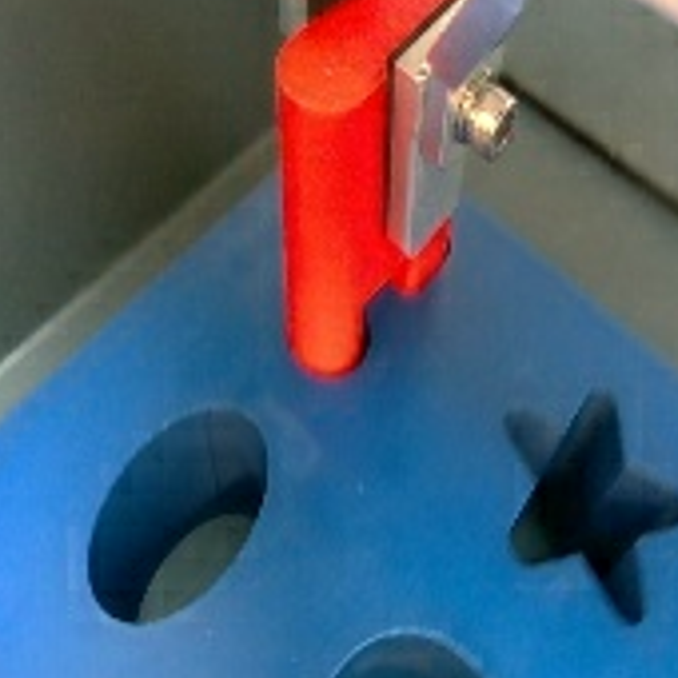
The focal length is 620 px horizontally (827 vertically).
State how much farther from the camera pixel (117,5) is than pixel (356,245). 6.4 cm
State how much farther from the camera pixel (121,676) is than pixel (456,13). 2.2 cm
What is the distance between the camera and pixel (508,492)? 15.0 cm
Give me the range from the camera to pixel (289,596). 13.6 cm
